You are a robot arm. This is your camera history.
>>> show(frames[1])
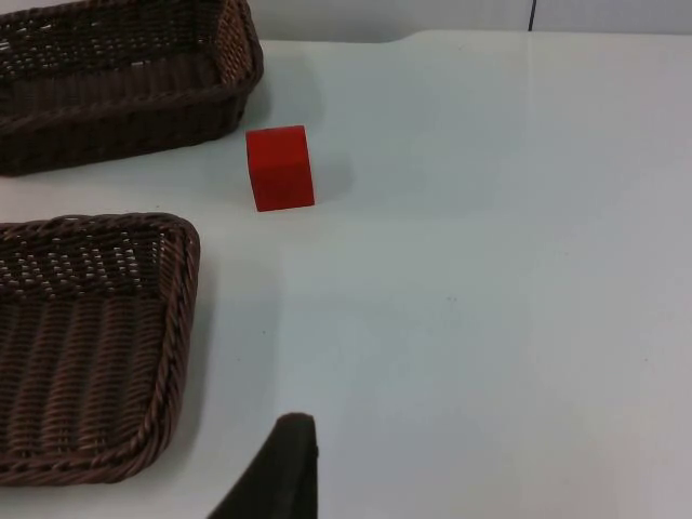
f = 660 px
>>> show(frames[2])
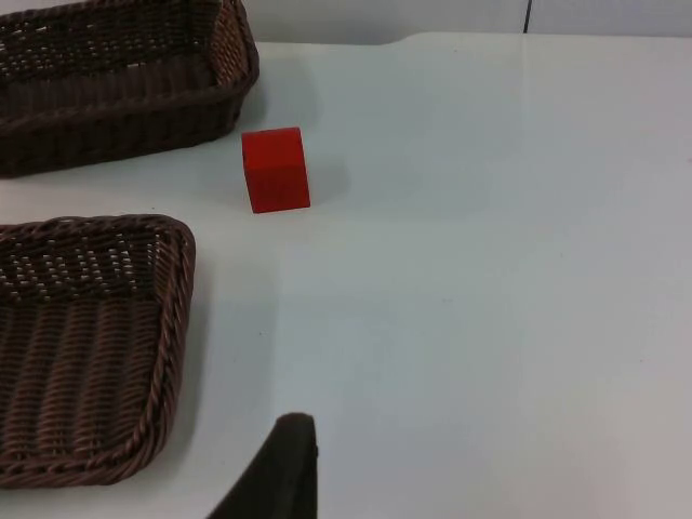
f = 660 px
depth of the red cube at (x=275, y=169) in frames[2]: 52.4 cm.
